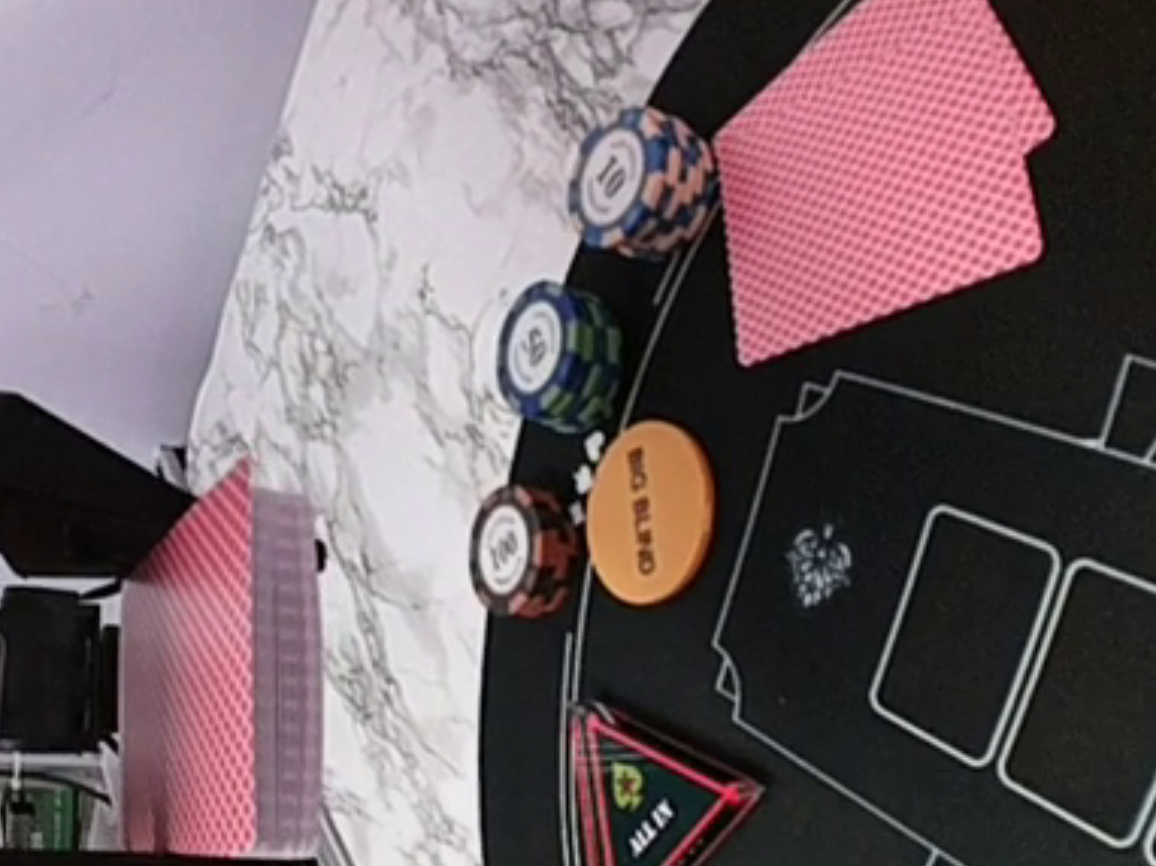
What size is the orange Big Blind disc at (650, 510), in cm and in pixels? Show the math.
Actual size: about 4.9 cm
Opposite edges: (650, 422), (650, 604)
Size in pixels = 604 - 422 = 182 px
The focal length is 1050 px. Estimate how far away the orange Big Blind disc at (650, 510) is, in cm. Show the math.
Depth = focal length * actual size / size in pixels = 1050 * 4.9 / 182 = 28.3 cm
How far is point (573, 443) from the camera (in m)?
0.315
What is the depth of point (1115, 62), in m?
0.166
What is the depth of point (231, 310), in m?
0.640
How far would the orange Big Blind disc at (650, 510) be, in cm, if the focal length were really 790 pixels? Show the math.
Depth = focal length * actual size / size in pixels = 790 * 4.9 / 182 = 21.3 cm
